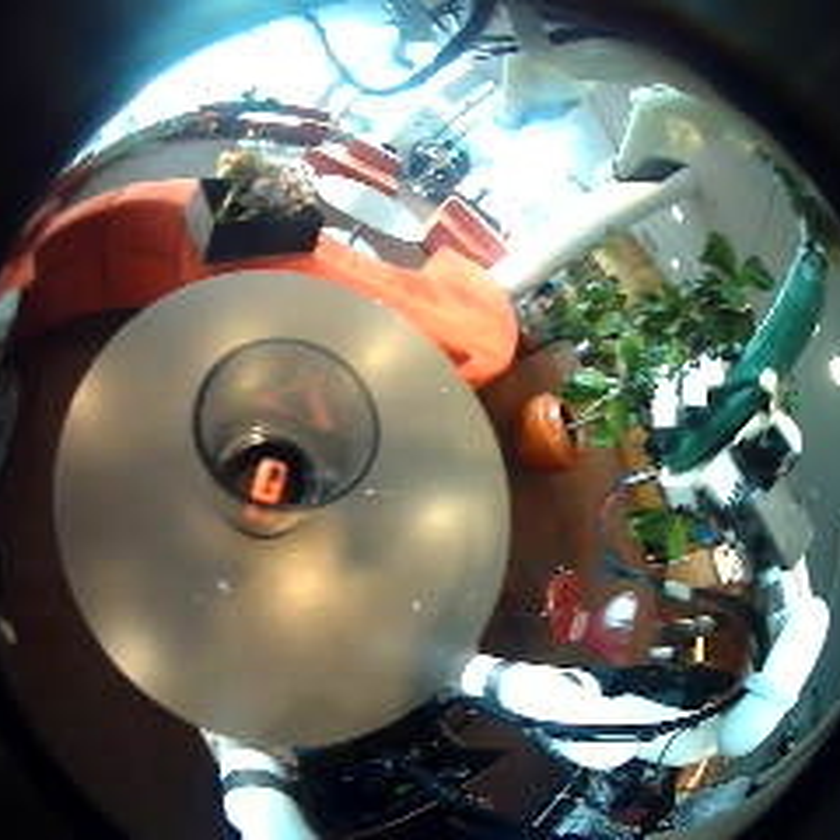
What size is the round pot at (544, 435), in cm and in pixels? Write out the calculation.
True size ~ 57.3 cm
Edge pixels: (546, 393), (546, 467)
Size in the image = 467 - 393 = 74 px
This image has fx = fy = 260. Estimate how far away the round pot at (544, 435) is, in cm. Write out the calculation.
Distance from the camera = focal length * true size / size in the image = 260 * 57.3 / 74 = 201.3 cm
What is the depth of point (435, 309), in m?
0.991
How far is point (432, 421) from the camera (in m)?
0.592
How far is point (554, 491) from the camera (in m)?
2.486
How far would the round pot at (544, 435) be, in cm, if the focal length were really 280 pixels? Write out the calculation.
Distance from the camera = focal length * true size / size in the image = 280 * 57.3 / 74 = 216.8 cm
